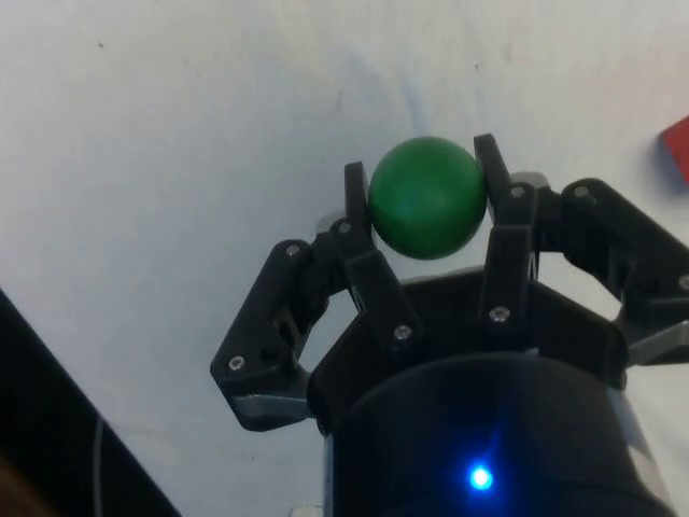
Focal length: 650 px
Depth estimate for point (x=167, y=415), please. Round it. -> 24 inches.
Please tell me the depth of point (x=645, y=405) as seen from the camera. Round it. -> 21 inches.
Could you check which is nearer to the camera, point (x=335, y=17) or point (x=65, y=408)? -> Point (x=335, y=17).
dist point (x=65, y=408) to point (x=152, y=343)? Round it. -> 11 inches.
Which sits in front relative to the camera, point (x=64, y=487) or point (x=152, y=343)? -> Point (x=152, y=343).
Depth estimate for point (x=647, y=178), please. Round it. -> 16 inches.
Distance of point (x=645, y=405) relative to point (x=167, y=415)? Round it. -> 16 inches.
